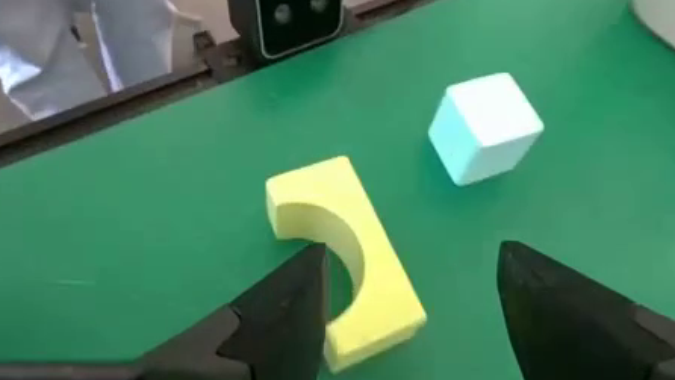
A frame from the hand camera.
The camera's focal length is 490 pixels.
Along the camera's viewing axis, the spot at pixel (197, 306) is 17.2 cm out.
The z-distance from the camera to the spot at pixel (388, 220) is 19.4 cm.
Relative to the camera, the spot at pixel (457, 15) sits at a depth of 25.9 cm.
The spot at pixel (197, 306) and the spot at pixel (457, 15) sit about 19.6 cm from each other.
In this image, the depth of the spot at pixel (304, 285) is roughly 8.2 cm.
